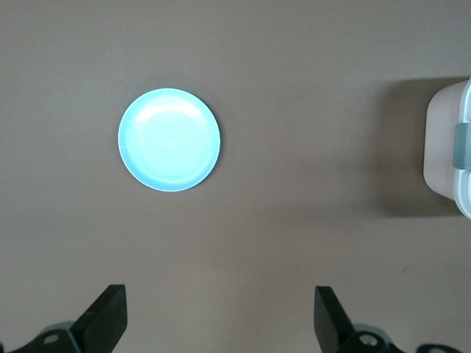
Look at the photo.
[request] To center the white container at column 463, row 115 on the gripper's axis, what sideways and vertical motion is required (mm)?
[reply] 320 to the right / 131 up
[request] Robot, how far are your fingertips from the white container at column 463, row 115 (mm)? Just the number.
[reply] 449
